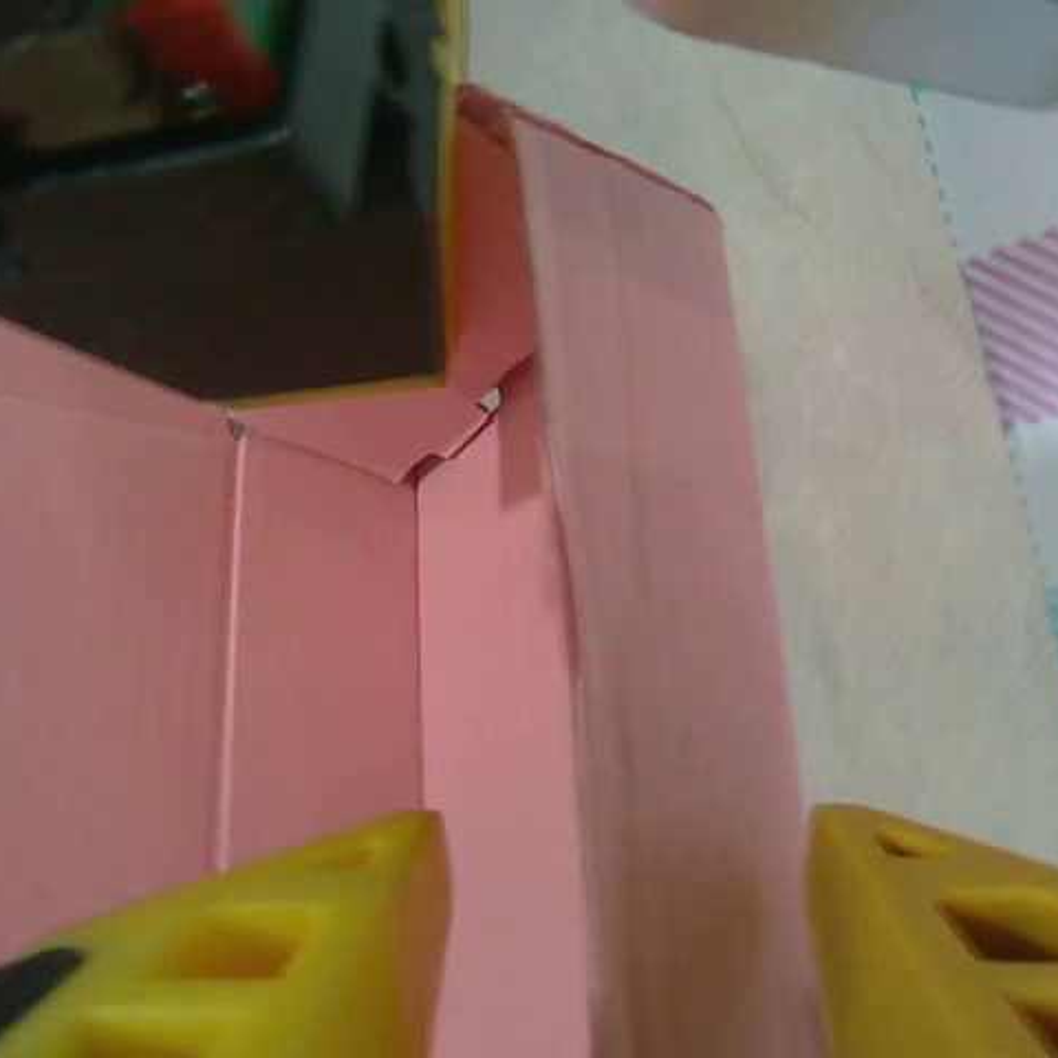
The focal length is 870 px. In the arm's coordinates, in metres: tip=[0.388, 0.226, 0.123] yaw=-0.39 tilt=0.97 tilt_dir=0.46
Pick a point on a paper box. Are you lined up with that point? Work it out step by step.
Paper box: at (217, 640)
Going straight down, the gripper lands at: (255, 796)
Gap right in the picture: about -0.010 m
Gap up in the picture: about 0.029 m
Picture right, in the arm's axes = (cos(yaw), sin(yaw)) = (cos(-0.39), sin(-0.39)) = (0.925, -0.380)
Picture up, in the arm's axes = (-sin(yaw), cos(yaw)) = (0.380, 0.925)
Move = gap right * picture right + gap up * picture up = -0.010 * (0.925, -0.380) + 0.029 * (0.380, 0.925) = (0.002, 0.031) m
Goal = tip + move = (0.388, 0.226) + (0.002, 0.031) = (0.390, 0.257) m
Length of the move = sqrt(0.002^2 + 0.031^2) = 0.031 m
Lined up (within 0.02 m)? 0.031 >= 0.02, so no
